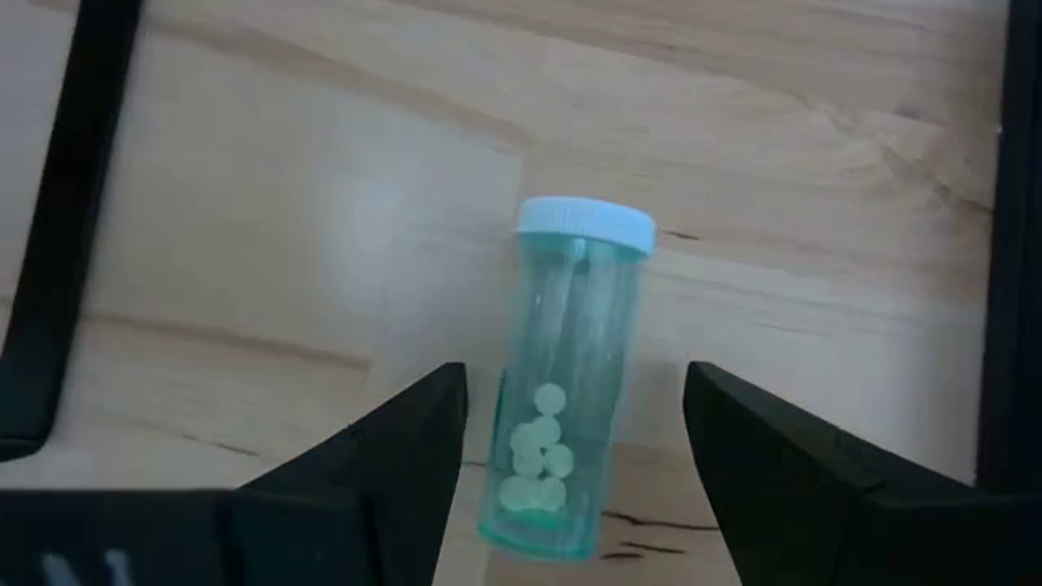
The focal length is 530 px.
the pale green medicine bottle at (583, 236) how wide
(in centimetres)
2.6 cm

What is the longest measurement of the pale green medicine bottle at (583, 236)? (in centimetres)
6.7 cm

